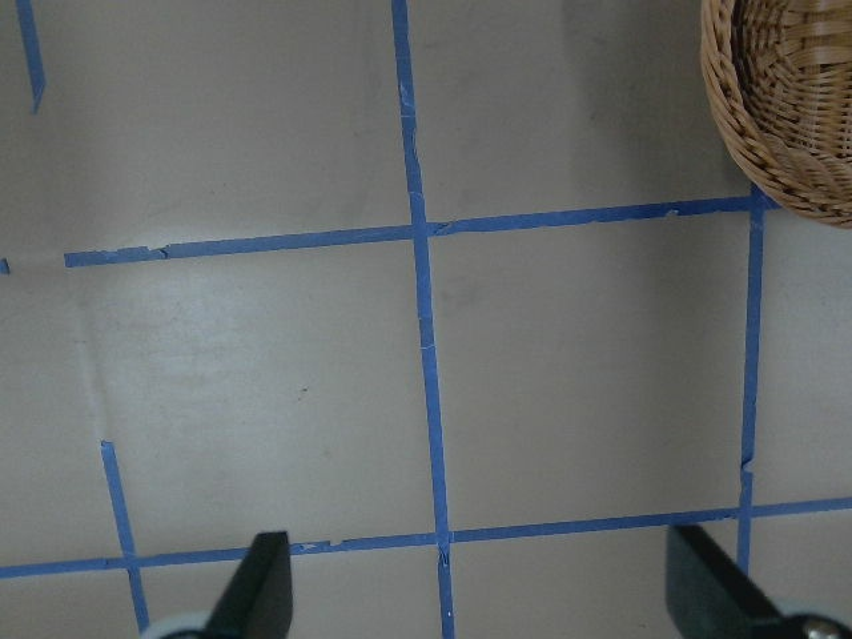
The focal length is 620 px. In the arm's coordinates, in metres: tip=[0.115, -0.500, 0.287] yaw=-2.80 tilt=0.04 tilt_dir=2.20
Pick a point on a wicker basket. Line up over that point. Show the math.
Wicker basket: at (776, 56)
Where the gripper would land: (441, 338)
Error right in the picture ≈ 0.219 m
Error up in the picture ≈ 0.184 m
Picture right, in the arm's axes = (cos(yaw), sin(yaw)) = (cos(-2.80), sin(-2.80)) = (-0.942, -0.335)
Picture up, in the arm's axes = (-sin(yaw), cos(yaw)) = (0.335, -0.942)
Move = error right × picture right + error up × picture up = 0.219 × (-0.942, -0.335) + 0.184 × (0.335, -0.942) = (-0.145, -0.247) m
Goal = tip + move = (0.115, -0.500) + (-0.145, -0.247) = (-0.030, -0.747) m
Length of the move = √((-0.145)² + (-0.247)²) = 0.286 m
Lined up already (within 0.02 m)? 0.286 ≥ 0.02, so no
